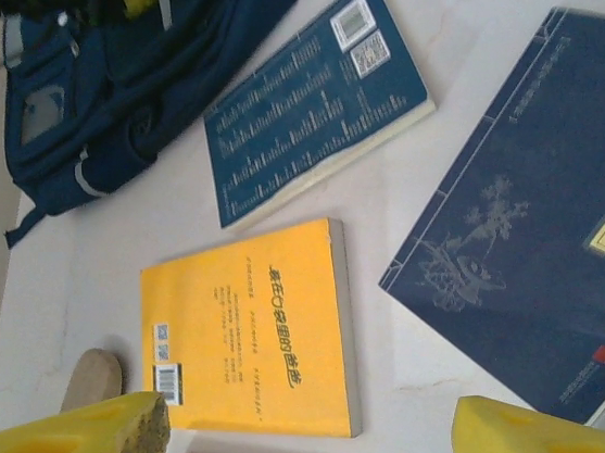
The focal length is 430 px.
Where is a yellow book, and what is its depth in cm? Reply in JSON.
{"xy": [248, 336], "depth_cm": 31.7}
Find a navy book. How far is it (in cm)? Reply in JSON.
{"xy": [342, 87], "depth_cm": 30.7}
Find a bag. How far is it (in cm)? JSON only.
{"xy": [98, 97], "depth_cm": 41.1}
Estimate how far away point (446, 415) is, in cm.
24.2
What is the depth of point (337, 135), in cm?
30.1
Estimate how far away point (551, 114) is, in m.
0.225
